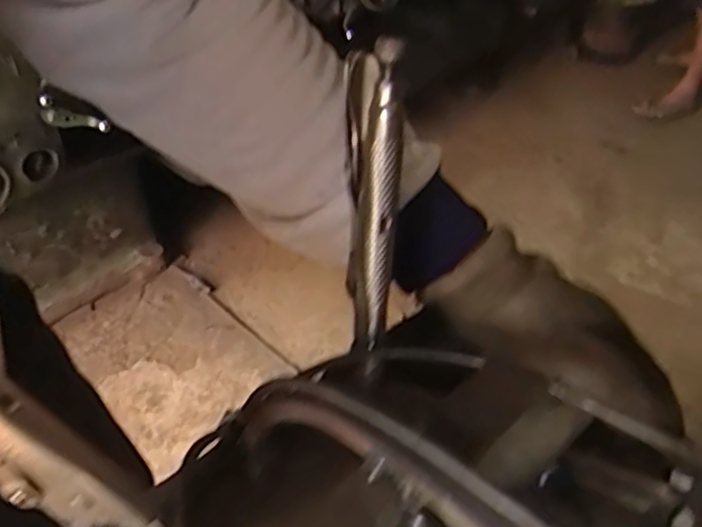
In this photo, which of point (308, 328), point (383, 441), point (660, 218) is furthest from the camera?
point (660, 218)

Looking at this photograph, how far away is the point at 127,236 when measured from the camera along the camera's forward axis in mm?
1537

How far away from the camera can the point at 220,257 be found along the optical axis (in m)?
1.642

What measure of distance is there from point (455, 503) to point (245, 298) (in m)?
1.369

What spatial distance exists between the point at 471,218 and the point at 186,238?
137.2 cm

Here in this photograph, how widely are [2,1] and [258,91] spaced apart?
122 mm

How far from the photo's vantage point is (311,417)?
0.259 m

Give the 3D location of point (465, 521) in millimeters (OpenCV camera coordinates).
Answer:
(35, 80, 208)

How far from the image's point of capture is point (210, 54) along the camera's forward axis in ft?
1.028

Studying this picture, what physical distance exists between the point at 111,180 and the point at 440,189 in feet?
4.347

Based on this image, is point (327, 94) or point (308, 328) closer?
point (327, 94)

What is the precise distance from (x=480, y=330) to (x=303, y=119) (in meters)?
0.137

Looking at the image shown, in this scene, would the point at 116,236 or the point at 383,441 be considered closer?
the point at 383,441

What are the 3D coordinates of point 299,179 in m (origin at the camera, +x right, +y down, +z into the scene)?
(-0.027, -0.044, 0.336)

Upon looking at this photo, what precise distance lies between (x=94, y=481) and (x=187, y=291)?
133.3 cm

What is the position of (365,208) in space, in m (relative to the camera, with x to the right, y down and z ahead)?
(0.006, -0.026, 0.301)

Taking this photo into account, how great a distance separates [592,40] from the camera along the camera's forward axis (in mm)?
2368

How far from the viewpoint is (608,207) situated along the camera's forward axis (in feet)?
6.093

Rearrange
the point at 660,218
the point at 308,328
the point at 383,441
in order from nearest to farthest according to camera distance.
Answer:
the point at 383,441, the point at 308,328, the point at 660,218

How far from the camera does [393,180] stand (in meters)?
0.292

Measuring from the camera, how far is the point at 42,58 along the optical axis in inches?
12.30

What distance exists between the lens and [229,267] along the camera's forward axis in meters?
1.625
